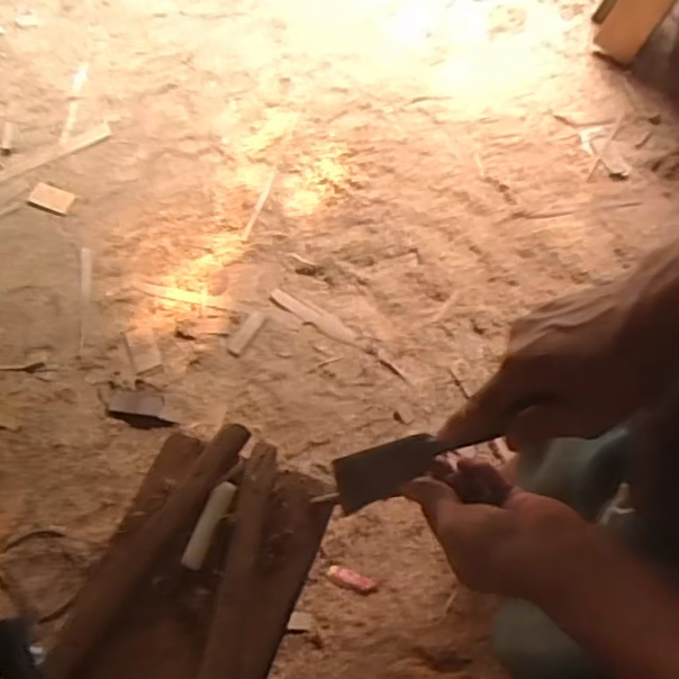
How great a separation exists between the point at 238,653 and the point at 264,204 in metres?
1.10

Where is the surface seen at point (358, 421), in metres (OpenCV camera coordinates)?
(0.035, 0.152, 1.288)

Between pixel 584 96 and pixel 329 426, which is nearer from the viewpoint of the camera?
pixel 329 426

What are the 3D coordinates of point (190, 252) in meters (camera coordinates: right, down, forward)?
(-0.317, -0.185, 1.464)

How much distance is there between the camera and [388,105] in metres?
1.61

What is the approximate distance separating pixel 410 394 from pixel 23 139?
103.9 cm

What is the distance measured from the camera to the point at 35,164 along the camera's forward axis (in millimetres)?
1518

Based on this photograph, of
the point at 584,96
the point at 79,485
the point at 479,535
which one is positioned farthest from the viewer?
the point at 584,96

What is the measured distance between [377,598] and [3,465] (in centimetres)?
69.9

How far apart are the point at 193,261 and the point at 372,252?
0.38 metres

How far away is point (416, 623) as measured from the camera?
109.6cm

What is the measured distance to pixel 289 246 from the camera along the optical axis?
1461 millimetres

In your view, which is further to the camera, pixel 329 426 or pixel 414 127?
pixel 414 127

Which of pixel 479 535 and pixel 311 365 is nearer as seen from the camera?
pixel 479 535

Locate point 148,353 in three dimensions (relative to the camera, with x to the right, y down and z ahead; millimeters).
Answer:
(-374, 28, 1352)

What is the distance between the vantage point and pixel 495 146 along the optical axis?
154.4cm

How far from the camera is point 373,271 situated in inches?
56.93

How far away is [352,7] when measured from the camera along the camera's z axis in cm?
173.0

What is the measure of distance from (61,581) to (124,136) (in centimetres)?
96.2

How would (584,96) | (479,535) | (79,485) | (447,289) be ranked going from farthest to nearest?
(584,96), (447,289), (79,485), (479,535)

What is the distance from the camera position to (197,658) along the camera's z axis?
507mm

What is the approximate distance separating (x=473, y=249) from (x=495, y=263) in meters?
0.05

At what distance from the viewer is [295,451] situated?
1246 millimetres
